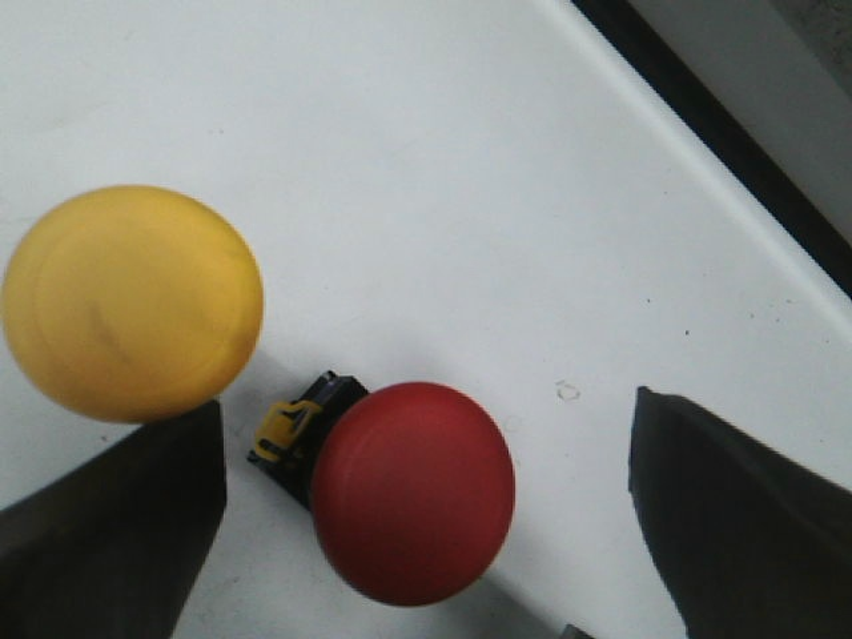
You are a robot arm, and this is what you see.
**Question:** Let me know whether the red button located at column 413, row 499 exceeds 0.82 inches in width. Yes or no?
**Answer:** Yes.

